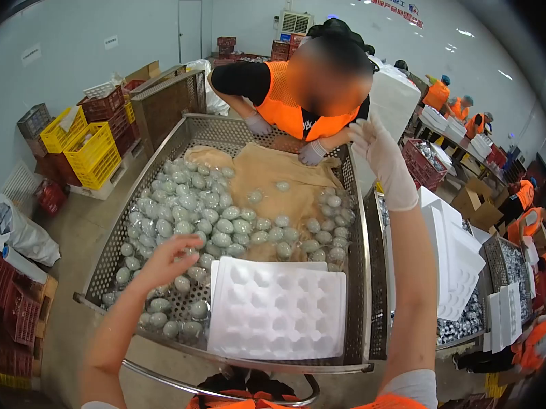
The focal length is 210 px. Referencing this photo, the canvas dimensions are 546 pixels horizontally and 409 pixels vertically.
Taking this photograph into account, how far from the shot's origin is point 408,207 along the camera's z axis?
297 mm

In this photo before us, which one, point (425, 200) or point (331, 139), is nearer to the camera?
point (331, 139)

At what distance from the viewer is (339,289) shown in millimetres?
561

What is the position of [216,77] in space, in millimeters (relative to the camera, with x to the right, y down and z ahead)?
(-202, -477, 657)

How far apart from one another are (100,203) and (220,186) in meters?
1.779

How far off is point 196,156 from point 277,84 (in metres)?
0.488

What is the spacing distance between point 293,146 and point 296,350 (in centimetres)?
84.6

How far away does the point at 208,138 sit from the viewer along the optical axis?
39.47 inches

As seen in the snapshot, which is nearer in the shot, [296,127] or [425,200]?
[296,127]

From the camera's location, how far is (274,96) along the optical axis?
641 millimetres

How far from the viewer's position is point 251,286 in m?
0.504

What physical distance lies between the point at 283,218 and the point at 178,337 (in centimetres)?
53.8

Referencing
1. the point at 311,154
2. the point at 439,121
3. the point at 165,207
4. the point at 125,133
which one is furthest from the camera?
the point at 439,121

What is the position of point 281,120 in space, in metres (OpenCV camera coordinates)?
(0.035, -0.320, 0.753)

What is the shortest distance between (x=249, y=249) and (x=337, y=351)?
0.435m

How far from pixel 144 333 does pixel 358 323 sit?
23.17 inches

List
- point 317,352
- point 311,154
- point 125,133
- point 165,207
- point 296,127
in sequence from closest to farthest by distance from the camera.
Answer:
point 317,352, point 165,207, point 296,127, point 311,154, point 125,133

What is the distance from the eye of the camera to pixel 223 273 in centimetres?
49.1

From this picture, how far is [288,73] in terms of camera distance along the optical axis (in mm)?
502

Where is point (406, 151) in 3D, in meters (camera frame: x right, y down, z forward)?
(1.359, -0.547, 1.759)

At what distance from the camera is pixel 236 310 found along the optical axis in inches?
19.50

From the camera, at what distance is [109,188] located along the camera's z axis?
163.8cm
